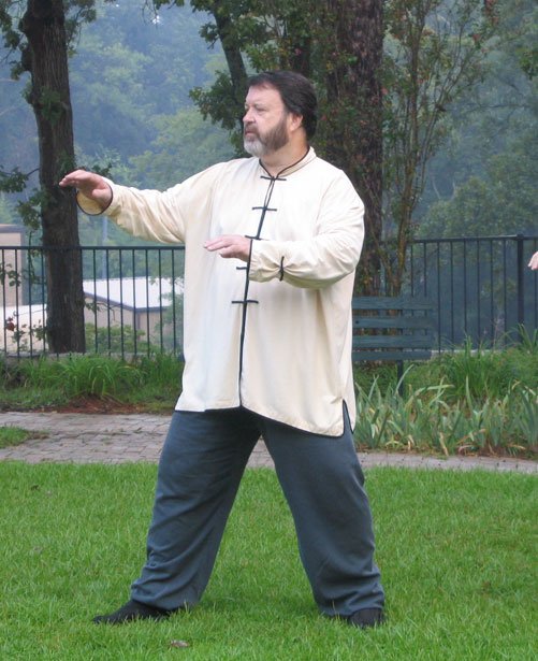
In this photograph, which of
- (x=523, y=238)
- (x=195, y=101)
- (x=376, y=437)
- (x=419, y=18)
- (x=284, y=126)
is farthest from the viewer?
(x=195, y=101)

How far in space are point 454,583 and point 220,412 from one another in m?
1.39

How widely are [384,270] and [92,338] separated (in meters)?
22.5

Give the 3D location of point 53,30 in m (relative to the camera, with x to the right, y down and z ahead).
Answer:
(-2.42, -3.35, 15.10)

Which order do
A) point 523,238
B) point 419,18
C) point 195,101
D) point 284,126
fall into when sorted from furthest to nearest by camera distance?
1. point 195,101
2. point 523,238
3. point 419,18
4. point 284,126

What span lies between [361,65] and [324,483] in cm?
798

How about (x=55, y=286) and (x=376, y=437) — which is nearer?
(x=376, y=437)

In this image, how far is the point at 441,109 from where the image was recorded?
11875 millimetres

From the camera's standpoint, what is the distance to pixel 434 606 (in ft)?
16.4

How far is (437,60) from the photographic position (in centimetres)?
1202

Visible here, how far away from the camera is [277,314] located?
4555 mm

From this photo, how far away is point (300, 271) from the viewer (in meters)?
4.30

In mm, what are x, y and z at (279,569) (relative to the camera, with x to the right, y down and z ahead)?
(45, 1006, 5691)

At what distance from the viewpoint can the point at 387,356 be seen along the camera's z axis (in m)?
10.9

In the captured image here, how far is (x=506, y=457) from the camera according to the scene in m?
9.13

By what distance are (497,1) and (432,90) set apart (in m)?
1.06

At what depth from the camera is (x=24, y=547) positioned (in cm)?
610

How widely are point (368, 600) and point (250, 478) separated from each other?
3159 mm

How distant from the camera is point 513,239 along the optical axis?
13.7 metres

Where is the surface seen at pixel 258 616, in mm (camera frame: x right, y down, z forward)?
(-39, 1048, 4949)

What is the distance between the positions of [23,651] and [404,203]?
26.9ft

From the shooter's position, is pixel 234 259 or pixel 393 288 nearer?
pixel 234 259

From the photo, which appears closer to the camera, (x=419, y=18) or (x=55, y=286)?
(x=419, y=18)
